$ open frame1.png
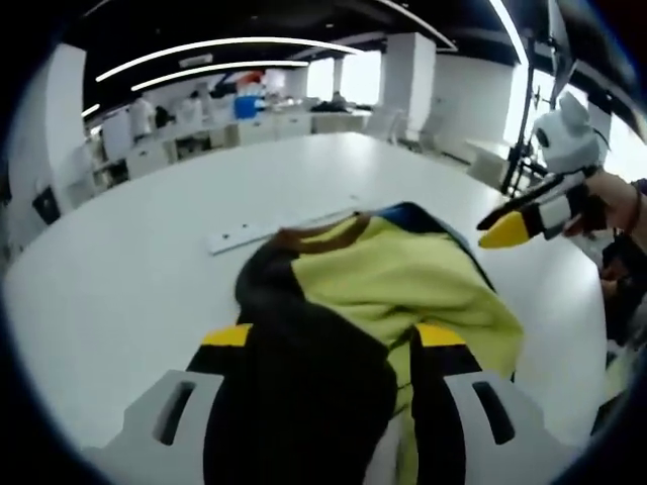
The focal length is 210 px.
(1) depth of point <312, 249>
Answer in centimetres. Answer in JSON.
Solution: {"estimate_cm": 25.4}
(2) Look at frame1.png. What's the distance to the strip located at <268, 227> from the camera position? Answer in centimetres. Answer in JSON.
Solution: {"estimate_cm": 29.7}
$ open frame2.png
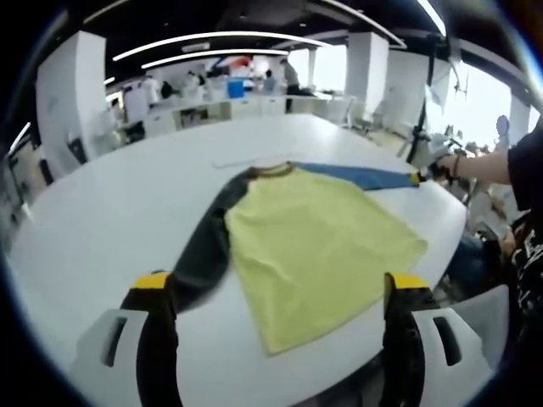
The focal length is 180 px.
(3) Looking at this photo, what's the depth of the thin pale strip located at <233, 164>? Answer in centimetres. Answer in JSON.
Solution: {"estimate_cm": 53.9}
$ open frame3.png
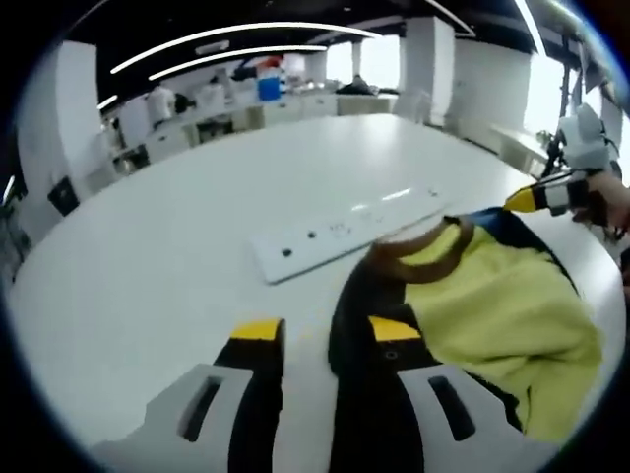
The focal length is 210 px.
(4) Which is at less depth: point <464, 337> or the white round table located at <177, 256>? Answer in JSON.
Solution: {"estimate": "point <464, 337>"}
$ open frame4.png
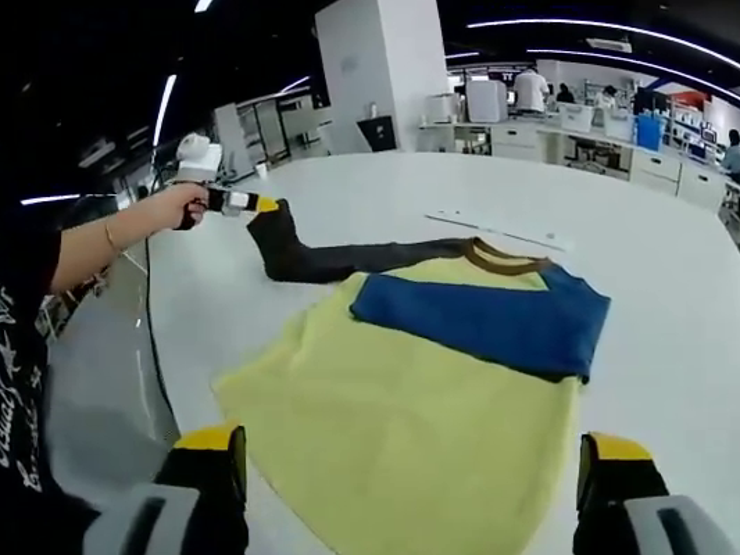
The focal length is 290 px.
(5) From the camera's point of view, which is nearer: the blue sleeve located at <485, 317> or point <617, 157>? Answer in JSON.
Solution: {"estimate": "blue sleeve located at <485, 317>"}
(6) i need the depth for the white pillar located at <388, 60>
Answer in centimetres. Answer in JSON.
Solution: {"estimate_cm": 225.6}
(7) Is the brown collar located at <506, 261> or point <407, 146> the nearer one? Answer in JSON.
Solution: {"estimate": "brown collar located at <506, 261>"}
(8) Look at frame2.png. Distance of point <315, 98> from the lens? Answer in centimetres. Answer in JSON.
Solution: {"estimate_cm": 243.1}
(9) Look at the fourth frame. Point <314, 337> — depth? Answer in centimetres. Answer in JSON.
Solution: {"estimate_cm": 35.6}
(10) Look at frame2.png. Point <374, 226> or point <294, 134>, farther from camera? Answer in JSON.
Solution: {"estimate": "point <294, 134>"}
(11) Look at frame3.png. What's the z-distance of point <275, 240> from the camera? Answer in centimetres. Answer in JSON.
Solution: {"estimate_cm": 21.8}
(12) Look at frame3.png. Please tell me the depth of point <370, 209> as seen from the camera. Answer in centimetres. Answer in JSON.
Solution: {"estimate_cm": 25.7}
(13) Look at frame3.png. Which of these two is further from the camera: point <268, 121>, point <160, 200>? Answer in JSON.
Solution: {"estimate": "point <268, 121>"}
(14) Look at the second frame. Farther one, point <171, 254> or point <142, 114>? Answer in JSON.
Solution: {"estimate": "point <142, 114>"}
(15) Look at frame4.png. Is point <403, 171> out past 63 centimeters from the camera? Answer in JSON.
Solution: {"estimate": true}
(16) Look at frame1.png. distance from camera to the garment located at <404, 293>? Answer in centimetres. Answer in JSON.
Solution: {"estimate_cm": 15.8}
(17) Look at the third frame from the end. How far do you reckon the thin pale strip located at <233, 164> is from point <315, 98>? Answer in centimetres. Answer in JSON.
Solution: {"estimate_cm": 248.3}
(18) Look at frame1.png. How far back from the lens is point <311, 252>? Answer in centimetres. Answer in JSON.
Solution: {"estimate_cm": 25.0}
